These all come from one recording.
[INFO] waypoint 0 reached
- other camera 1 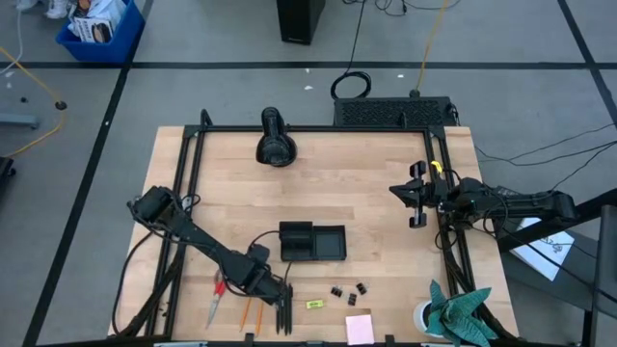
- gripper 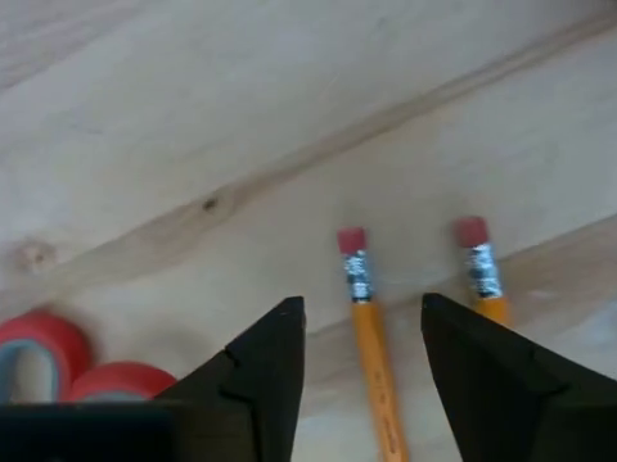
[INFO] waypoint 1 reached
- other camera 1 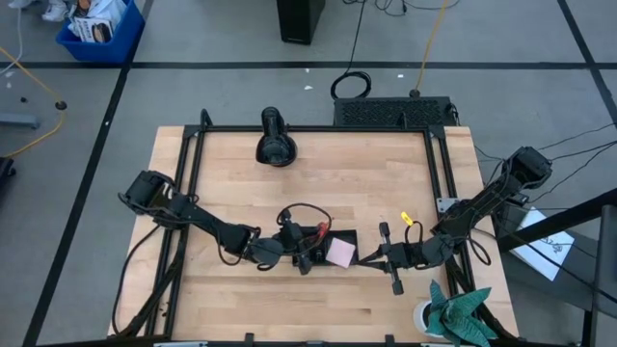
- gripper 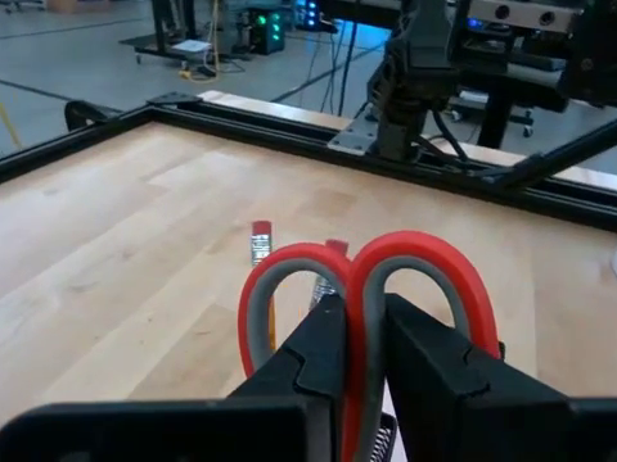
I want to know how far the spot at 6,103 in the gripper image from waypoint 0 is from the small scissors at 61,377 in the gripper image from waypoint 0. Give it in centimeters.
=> 7.7 cm
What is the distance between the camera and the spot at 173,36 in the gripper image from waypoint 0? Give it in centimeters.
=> 10.1 cm
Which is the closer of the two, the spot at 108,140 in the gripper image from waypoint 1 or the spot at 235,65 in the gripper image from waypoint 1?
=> the spot at 108,140 in the gripper image from waypoint 1
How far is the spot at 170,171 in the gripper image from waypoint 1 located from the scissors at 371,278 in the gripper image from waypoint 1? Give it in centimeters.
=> 44.6 cm
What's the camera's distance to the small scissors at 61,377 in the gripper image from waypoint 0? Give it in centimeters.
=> 12.2 cm
